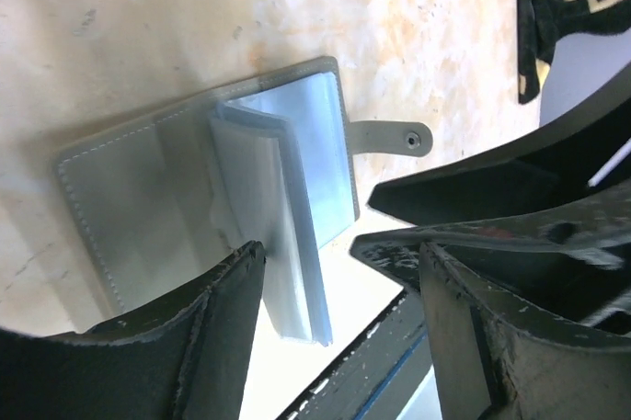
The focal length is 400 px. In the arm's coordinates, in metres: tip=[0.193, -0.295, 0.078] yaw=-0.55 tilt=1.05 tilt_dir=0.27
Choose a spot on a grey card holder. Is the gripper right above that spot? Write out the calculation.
Grey card holder: at (172, 198)
Spot straight below the gripper: (319, 245)
Gap right in the picture ≈ -0.030 m
Gap up in the picture ≈ 0.017 m
Picture right, in the arm's axes = (cos(yaw), sin(yaw)) = (cos(-0.55), sin(-0.55)) = (0.853, -0.523)
Picture up, in the arm's axes = (-sin(yaw), cos(yaw)) = (0.523, 0.853)
Move = gap right × picture right + gap up × picture up = -0.030 × (0.853, -0.523) + 0.017 × (0.523, 0.853) = (-0.017, 0.030) m
New position = tip + move = (0.193, -0.295) + (-0.017, 0.030) = (0.176, -0.265) m
Distance to move = √((-0.017)² + 0.030²) = 0.034 m
Lined up (within 0.02 m)? 0.034 ≥ 0.02, so no
